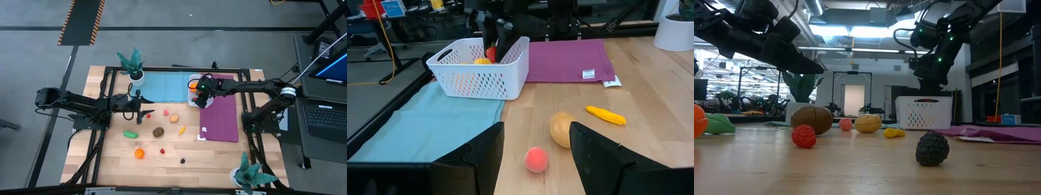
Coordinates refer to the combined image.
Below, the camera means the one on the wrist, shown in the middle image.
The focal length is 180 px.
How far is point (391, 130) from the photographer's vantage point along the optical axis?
31.6cm

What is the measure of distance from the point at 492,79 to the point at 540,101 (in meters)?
0.102

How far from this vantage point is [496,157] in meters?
0.086

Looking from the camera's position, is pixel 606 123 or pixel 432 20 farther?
pixel 432 20

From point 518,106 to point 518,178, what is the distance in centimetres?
14.5

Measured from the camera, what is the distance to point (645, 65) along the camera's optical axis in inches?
16.32

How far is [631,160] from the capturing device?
62 millimetres

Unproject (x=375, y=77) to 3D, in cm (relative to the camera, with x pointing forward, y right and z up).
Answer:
(236.4, -199.6, 30.2)

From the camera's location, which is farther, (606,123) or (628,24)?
(628,24)

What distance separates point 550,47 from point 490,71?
290mm

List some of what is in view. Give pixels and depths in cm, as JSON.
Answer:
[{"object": "small pink-red ball", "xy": [536, 159], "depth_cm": 21.7}]

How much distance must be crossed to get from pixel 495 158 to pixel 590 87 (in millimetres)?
325

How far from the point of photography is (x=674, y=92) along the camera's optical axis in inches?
12.81

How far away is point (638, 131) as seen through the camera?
26.3 centimetres

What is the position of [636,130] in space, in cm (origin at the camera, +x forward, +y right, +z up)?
(26.6, 17.4, -4.7)

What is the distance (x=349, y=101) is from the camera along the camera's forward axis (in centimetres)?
195.2

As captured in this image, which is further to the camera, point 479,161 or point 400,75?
point 400,75

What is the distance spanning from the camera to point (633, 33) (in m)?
0.558
